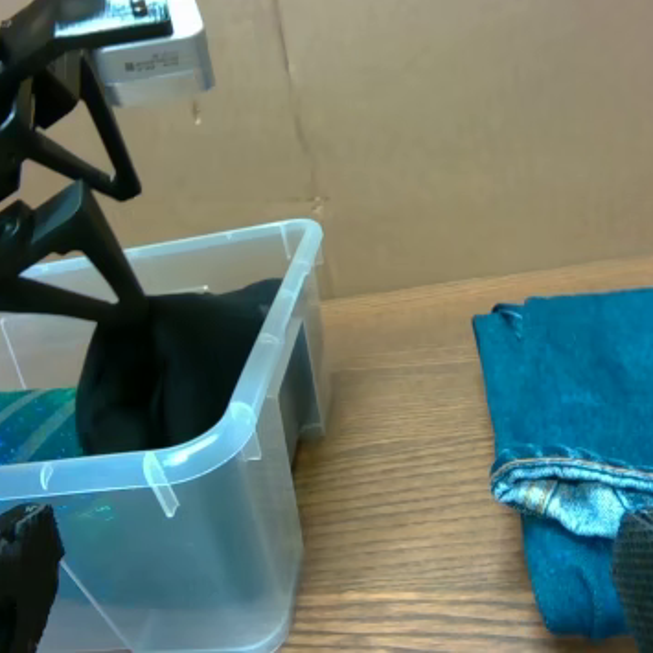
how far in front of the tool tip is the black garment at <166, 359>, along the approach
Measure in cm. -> 19.4
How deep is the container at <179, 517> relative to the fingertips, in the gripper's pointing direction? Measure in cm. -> 10.2
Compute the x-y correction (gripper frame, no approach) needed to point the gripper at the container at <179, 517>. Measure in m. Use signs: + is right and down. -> [-0.060, 0.091]
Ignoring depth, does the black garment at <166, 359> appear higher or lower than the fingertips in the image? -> higher
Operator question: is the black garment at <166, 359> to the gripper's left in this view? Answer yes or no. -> yes
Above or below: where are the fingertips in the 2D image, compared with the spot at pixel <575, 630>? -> above
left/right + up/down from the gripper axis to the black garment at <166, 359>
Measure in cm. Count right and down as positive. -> [-8.6, 7.2]
